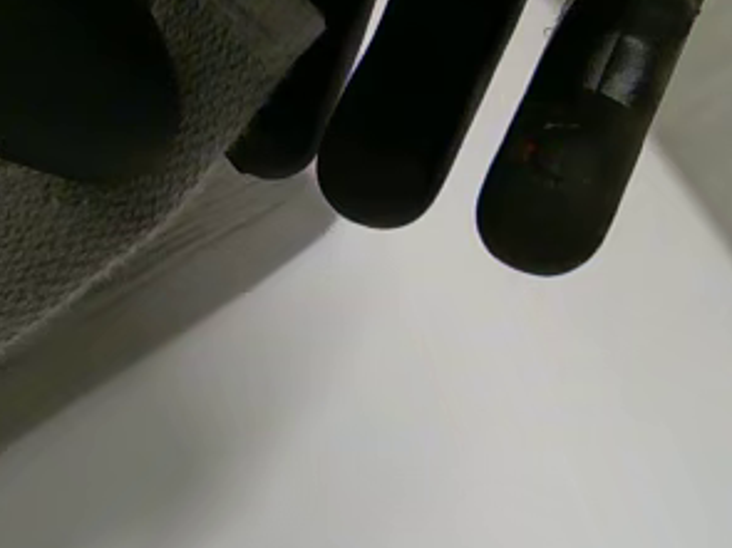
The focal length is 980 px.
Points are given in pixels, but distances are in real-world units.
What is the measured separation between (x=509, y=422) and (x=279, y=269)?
0.101m

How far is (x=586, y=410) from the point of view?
0.376m

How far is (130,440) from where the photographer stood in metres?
0.221

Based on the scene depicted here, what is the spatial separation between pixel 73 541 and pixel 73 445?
0.021 meters

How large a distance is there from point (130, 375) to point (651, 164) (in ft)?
1.354

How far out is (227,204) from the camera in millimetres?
282

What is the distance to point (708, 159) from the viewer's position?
1.964 feet

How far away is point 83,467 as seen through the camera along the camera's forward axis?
0.681 ft

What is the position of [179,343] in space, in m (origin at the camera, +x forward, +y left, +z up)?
(0.246, 0.047, -0.018)

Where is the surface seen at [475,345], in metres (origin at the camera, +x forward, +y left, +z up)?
(0.341, -0.036, -0.024)

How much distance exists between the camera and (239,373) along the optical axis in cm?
25.5

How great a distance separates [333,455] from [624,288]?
233 millimetres

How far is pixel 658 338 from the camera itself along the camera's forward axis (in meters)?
0.460

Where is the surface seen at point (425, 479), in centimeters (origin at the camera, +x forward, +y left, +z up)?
(28.9, -1.6, -5.9)

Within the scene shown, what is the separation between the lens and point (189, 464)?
23.0cm

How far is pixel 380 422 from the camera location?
0.940 feet

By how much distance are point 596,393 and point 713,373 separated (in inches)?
4.90
